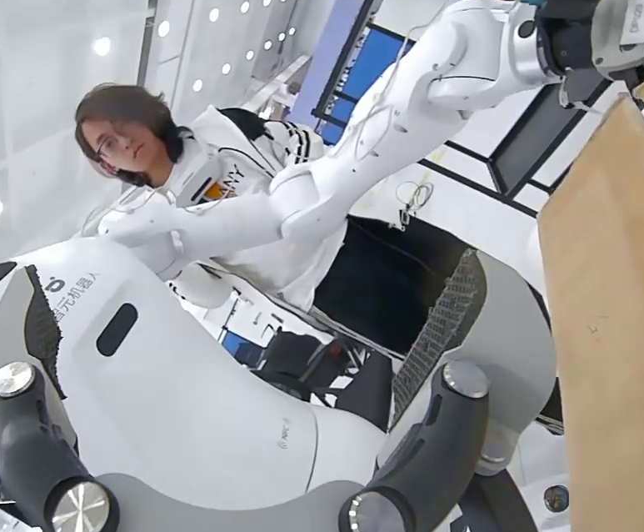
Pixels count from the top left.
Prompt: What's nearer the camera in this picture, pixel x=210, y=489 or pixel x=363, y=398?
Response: pixel x=210, y=489

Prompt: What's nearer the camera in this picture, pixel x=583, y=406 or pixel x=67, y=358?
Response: pixel x=583, y=406

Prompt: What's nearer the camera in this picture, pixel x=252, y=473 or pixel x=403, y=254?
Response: pixel x=252, y=473

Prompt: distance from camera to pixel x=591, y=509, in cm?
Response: 22.0

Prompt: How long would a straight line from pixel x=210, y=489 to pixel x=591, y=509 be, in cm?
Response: 31.4

